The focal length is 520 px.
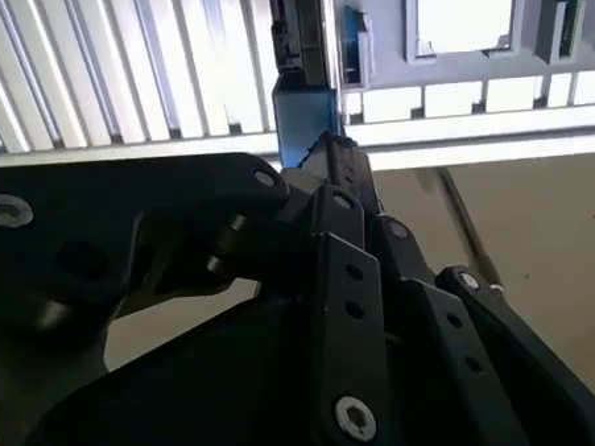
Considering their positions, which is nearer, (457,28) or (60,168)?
(60,168)

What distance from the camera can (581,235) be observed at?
127.4 centimetres

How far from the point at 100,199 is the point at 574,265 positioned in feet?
4.754

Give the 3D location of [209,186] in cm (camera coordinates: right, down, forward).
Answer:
(-1.7, -0.7, 10.1)

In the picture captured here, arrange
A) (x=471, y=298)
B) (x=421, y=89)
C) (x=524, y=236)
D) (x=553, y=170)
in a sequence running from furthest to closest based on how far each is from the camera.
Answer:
(x=524, y=236), (x=553, y=170), (x=421, y=89), (x=471, y=298)

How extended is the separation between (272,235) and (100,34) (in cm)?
25.9

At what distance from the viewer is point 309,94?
16.0 centimetres

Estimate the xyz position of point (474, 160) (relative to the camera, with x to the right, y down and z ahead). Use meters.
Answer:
(0.121, -0.043, 0.351)

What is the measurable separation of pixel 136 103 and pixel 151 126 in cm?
1.7

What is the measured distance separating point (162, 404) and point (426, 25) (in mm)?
267

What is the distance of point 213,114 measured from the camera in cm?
34.0

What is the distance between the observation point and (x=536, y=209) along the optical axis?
125.2 centimetres

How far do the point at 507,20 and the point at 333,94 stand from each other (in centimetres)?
17.3

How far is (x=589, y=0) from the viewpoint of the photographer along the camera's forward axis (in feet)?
0.905

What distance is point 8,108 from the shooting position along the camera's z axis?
346mm

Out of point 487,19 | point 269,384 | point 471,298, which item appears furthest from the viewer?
point 487,19

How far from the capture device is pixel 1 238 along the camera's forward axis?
0.070m

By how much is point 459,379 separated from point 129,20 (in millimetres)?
296

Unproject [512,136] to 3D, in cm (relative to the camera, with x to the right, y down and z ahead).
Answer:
(14.5, -5.8, 34.2)

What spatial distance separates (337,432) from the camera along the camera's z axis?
0.211 feet

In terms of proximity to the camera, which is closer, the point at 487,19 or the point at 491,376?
the point at 491,376

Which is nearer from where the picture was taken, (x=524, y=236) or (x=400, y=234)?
(x=400, y=234)

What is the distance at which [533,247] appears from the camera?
1302mm
